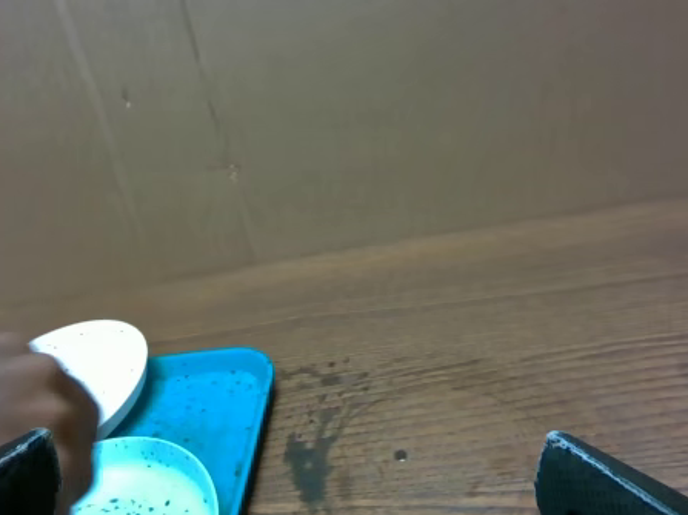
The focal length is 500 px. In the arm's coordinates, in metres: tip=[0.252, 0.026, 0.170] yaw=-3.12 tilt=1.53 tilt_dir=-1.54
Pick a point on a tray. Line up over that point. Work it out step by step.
Tray: pixel (202, 405)
Going straight down, the gripper lands: below the picture
Gap right in the picture ≈ -0.123 m
Gap up in the picture ≈ 0.246 m
Picture right, in the arm's axes = (cos(yaw), sin(yaw)) = (cos(-3.12), sin(-3.12)) = (-1.000, -0.022)
Picture up, in the arm's axes = (-sin(yaw), cos(yaw)) = (0.022, -1.000)
Move = gap right · picture right + gap up · picture up = -0.123 · (-1.000, -0.022) + 0.246 · (0.022, -1.000) = (0.128, -0.243) m
New position = tip + move = (0.252, 0.026) + (0.128, -0.243) = (0.380, -0.217) m
Length of the move = √(0.128² + (-0.243)²) = 0.275 m
Lined up already (within 0.02 m)? 0.275 ≥ 0.02, so no
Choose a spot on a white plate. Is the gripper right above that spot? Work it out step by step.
White plate: pixel (148, 509)
Going straight down, the gripper lands: below the picture
Gap right in the picture ≈ -0.138 m
Gap up in the picture ≈ 0.145 m
Picture right, in the arm's axes = (cos(yaw), sin(yaw)) = (cos(-3.12), sin(-3.12)) = (-1.000, -0.022)
Picture up, in the arm's axes = (-sin(yaw), cos(yaw)) = (0.022, -1.000)
Move = gap right · picture right + gap up · picture up = -0.138 · (-1.000, -0.022) + 0.145 · (0.022, -1.000) = (0.141, -0.142) m
New position = tip + move = (0.252, 0.026) + (0.141, -0.142) = (0.393, -0.116) m
Length of the move = √(0.141² + (-0.142)²) = 0.200 m
Lined up (within 0.02 m)? 0.200 ≥ 0.02, so no
